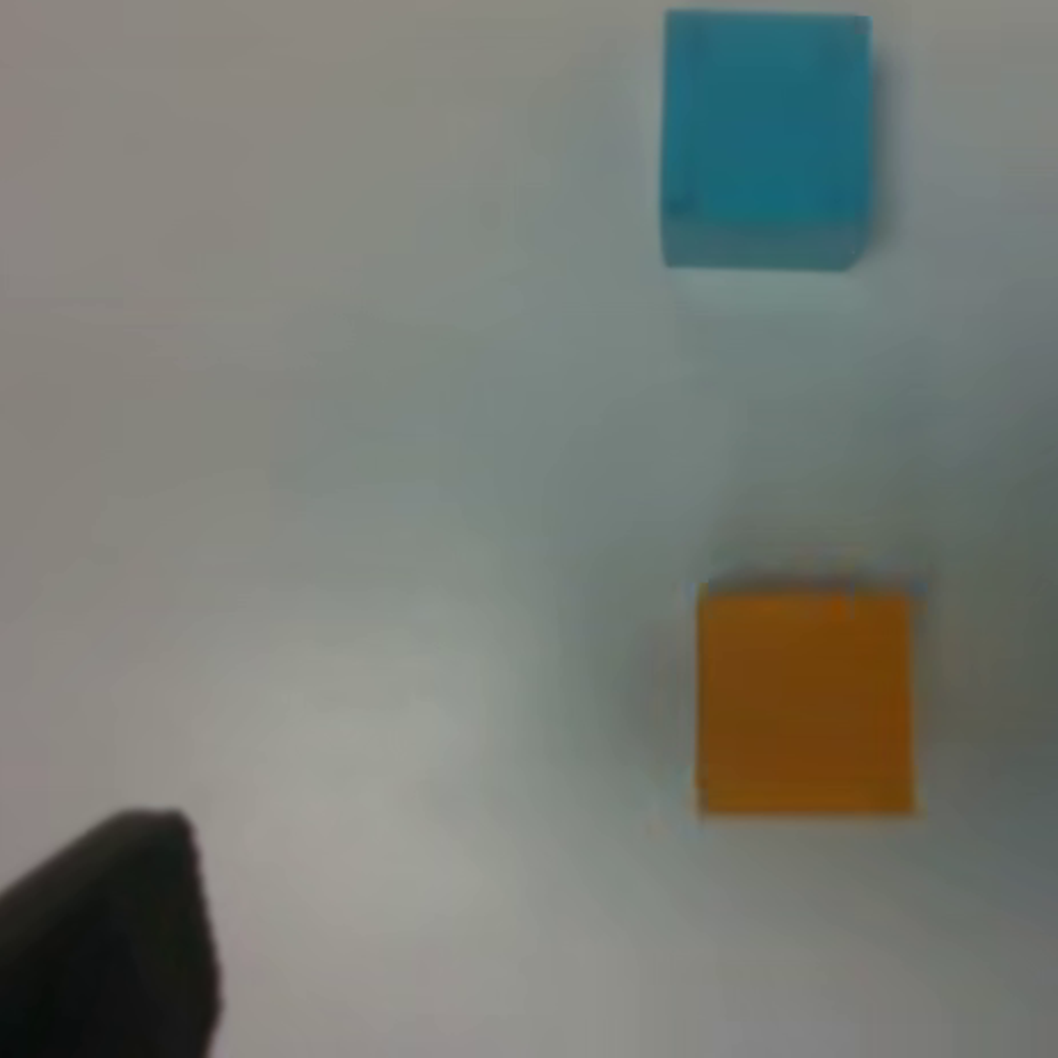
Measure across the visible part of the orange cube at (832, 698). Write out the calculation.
Actual size ≈ 3.9 cm
Endpoints: (698, 698), (912, 698)
Size in the image = 912 - 698 = 214 px
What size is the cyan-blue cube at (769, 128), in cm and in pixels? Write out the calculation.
Actual size ≈ 4.9 cm
Endpoints: (765, 267), (773, 14)
Size in the image = √((773 - 765)² + (267 - 14)²) = 253 px
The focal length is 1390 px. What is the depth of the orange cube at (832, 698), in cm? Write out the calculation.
Depth = focal length × actual size / size in the image = 1390 × 3.9 / 214 = 25.3 cm
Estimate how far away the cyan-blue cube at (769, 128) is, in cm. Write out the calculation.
Depth = focal length × actual size / size in the image = 1390 × 4.9 / 253 = 26.9 cm
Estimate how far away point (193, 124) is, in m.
0.293
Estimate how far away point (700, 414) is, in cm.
29.2
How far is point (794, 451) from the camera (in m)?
0.292
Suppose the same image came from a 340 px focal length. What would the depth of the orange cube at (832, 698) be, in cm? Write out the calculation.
Depth = focal length × actual size / size in the image = 340 × 3.9 / 214 = 6.2 cm
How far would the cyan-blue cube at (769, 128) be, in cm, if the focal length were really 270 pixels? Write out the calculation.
Depth = focal length × actual size / size in the image = 270 × 4.9 / 253 = 5.2 cm
